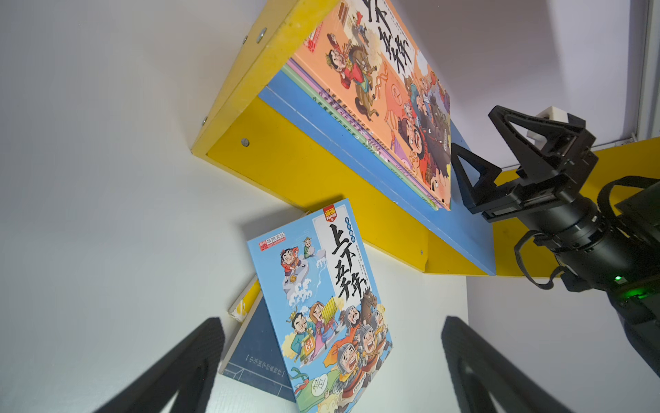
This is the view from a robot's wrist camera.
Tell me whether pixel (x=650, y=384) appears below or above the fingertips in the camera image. Below.
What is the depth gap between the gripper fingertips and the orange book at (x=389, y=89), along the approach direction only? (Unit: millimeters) Approximately 170 millimetres.
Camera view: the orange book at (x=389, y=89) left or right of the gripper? Right.
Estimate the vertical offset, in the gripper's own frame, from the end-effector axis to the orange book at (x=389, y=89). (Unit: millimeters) Up by 76 millimetres.
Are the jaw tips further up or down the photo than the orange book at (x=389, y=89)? Down.
